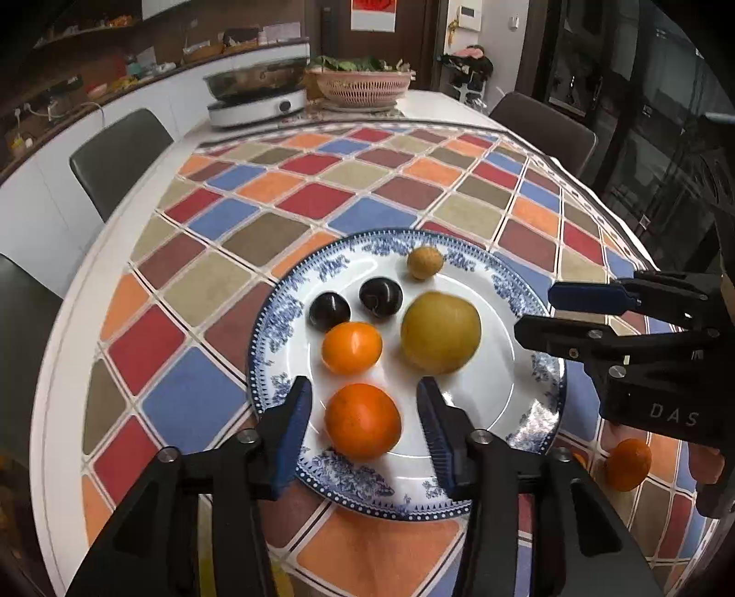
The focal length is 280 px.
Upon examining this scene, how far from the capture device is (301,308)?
19.2 cm

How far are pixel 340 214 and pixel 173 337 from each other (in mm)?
193

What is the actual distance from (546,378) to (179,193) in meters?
0.474

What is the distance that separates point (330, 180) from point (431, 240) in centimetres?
16.2

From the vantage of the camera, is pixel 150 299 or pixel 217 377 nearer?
pixel 217 377

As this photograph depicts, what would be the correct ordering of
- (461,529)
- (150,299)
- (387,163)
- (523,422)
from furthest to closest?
(387,163) > (150,299) > (523,422) > (461,529)

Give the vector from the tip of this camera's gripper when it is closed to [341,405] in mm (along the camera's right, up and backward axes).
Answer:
(-10, -8, 6)

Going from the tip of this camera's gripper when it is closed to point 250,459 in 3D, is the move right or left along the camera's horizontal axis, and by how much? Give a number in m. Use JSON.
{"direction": "left", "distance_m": 0.031}

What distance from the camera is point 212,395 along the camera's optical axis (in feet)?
0.528

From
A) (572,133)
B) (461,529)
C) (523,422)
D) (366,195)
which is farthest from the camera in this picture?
(572,133)

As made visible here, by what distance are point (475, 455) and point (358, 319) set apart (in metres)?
0.135

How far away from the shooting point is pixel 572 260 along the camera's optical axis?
25.2 cm

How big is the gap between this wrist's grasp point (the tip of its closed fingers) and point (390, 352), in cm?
5.4

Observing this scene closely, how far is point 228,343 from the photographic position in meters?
0.184

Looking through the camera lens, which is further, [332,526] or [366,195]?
[366,195]

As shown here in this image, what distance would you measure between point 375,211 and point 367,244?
2.80 inches

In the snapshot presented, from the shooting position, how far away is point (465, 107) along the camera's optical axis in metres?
0.676

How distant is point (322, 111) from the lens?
0.537 m

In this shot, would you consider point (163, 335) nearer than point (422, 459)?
No

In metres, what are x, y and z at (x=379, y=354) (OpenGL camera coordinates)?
(0.009, -0.025, -0.166)

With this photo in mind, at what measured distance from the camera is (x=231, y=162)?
0.369 m

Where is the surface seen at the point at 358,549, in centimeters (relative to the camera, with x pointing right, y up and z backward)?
(-0.3, -12.7, -11.2)

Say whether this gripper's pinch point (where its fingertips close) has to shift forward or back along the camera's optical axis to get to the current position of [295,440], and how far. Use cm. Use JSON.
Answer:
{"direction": "back", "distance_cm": 4.6}

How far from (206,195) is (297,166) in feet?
0.428

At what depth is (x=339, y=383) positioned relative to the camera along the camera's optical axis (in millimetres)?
166

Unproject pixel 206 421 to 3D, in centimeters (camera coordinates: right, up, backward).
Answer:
(-10.0, -6.9, -15.0)

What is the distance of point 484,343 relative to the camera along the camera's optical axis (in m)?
0.185
